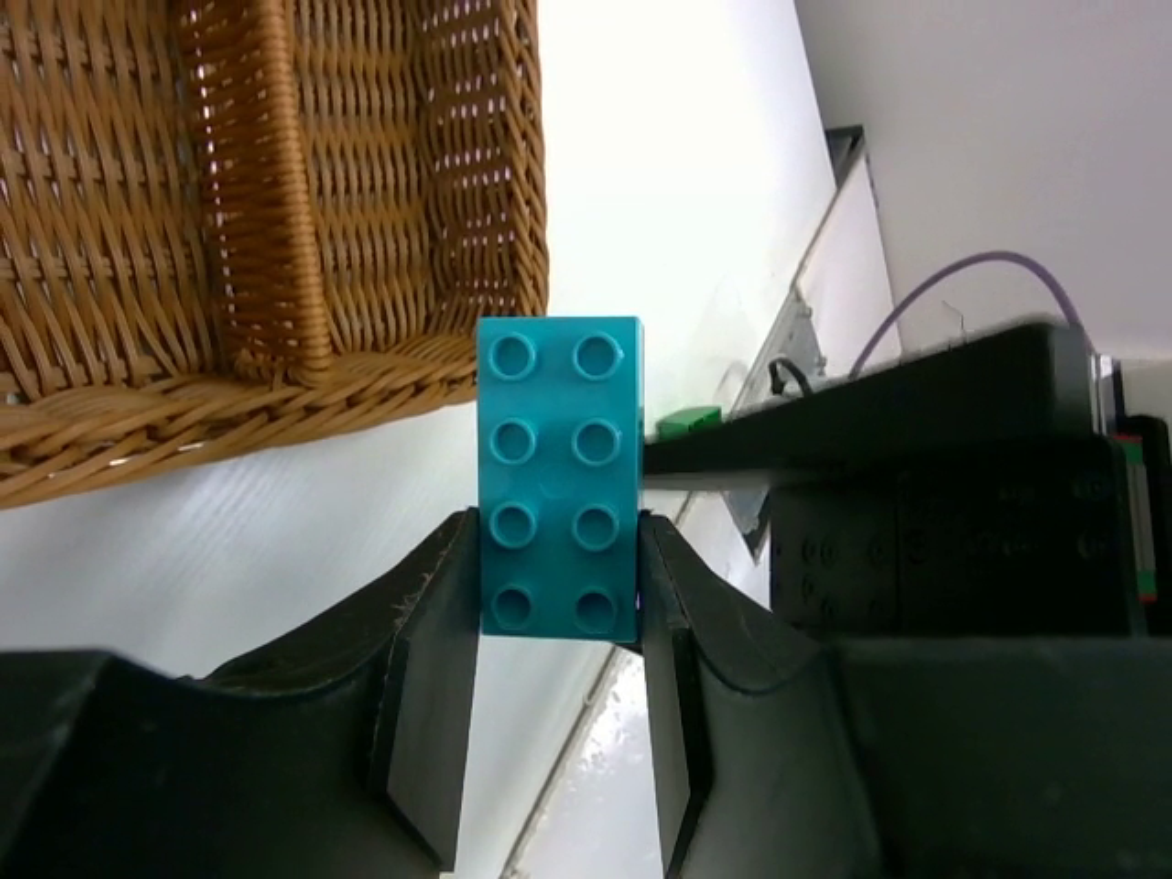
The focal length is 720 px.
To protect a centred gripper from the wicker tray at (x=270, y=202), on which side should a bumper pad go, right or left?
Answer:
Left.
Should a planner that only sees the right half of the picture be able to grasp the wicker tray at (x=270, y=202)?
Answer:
No.
